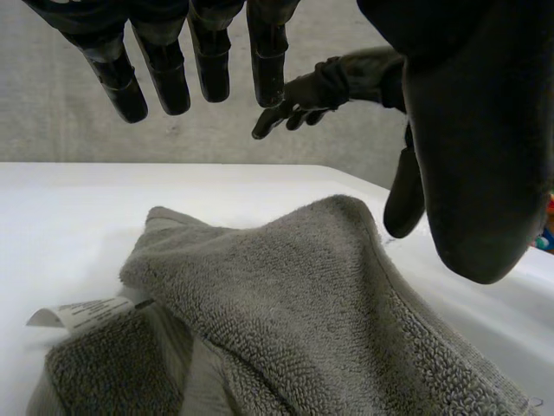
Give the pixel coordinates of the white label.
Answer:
(82, 312)
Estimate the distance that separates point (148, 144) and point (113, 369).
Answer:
roughly 60.0cm
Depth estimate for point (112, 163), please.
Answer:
It's 67.5cm away.
